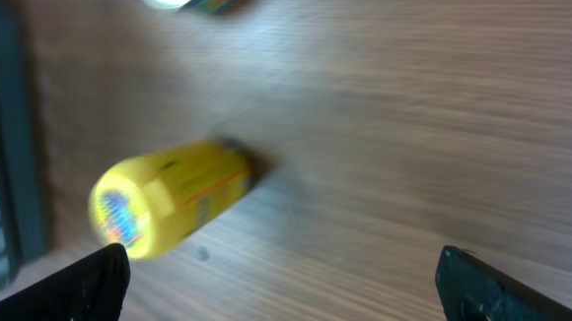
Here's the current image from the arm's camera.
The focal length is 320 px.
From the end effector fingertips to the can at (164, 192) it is 10.0 centimeters.
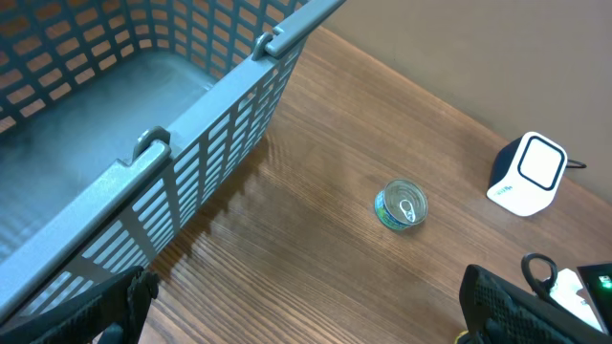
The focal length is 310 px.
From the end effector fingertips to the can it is 40.3 centimeters.
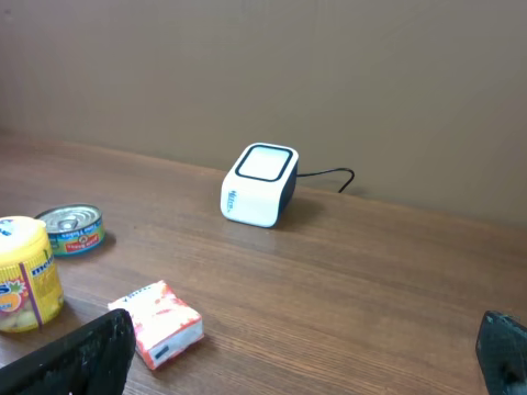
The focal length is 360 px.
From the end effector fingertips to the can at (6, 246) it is 31.5 centimeters.
